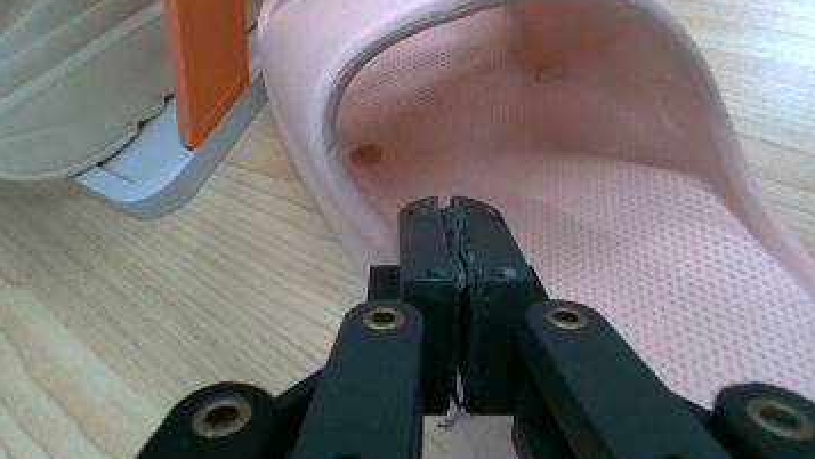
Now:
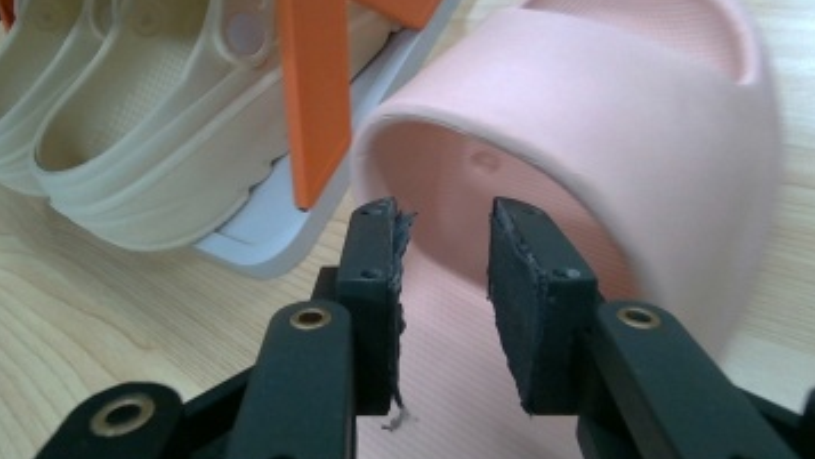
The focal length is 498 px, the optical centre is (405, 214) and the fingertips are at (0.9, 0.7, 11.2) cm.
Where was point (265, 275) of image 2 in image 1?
[146, 214]
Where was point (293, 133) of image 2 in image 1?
[176, 62]
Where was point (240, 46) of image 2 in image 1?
out of view
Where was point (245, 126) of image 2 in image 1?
[132, 54]
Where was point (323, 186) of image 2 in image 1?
[212, 125]
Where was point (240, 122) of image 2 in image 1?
[126, 48]
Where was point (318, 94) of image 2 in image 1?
[204, 24]
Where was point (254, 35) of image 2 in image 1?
out of view
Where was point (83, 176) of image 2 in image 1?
out of view
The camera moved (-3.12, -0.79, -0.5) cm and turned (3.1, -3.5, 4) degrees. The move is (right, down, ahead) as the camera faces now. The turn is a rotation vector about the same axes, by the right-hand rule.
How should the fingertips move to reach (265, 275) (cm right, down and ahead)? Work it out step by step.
Match in image 1: (146, 214)
Lens distortion: small
With the camera's turn undone = (146, 214) rotated by (-3.1, 3.5, -4) degrees = (184, 257)
Shift in x = 184 − 265 = -81 px
Pixels from centre = 184 − 405 = -221 px
Depth = (focal length × move right − pixels from centre × move ahead) / shift = (498 × (-3.12) − (-221) × (-0.5)) / (-81) = (-1553.76 − 110.5) / (-81) = -1664.26 / (-81) = 20.5 cm
Right of the camera = (x − centre x) × depth / focal length = (265 − 405) × 20.5 / 498 = -5.8 cm
Down from the camera = (y − centre y) × depth / focal length = (275 − 214) × 20.5 / 498 = 2.5 cm
Offset = (right, down, depth) − fingertips = (-5.8, 2.5, 20.5) − (0.9, 0.7, 11.2) = (-6.7, 1.8, 9.3) cm
Between the fingers? no
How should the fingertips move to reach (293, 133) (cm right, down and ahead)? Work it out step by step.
Match in image 1: (176, 62)
Lens distortion: small
With the camera's turn undone = (176, 62) rotated by (-3.1, 3.5, -4) degrees = (206, 109)
Shift in x = 206 − 293 = -87 px
Pixels from centre = 206 − 405 = -199 px
Depth = (focal length × move right − pixels from centre × move ahead) / shift = (498 × (-3.12) − (-199) × (-0.5)) / (-87) = (-1553.76 − 99.5) / (-87) = -1653.26 / (-87) = 19.0 cm
Right of the camera = (x − centre x) × depth / focal length = (293 − 405) × 19.0 / 498 = -4.3 cm
Down from the camera = (y − centre y) × depth / focal length = (133 − 214) × 19.0 / 498 = -3.1 cm
Offset = (right, down, depth) − fingertips = (-4.3, -3.1, 19.0) − (0.9, 0.7, 11.2) = (-5.2, -3.8, 7.8) cm
Between the fingers? no
